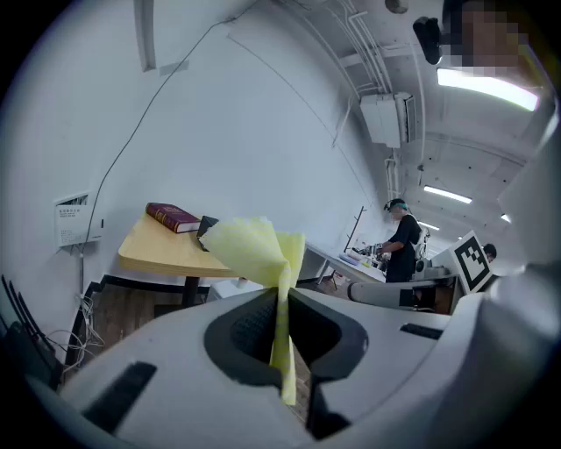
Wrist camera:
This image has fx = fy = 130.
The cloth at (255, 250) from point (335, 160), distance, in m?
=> 1.893 m.
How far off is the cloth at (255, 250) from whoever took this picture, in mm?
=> 109 mm.
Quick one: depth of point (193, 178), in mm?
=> 759 mm.
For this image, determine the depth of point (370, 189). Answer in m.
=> 2.696 m.
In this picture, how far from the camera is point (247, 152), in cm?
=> 92.7 cm.
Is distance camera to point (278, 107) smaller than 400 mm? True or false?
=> False.
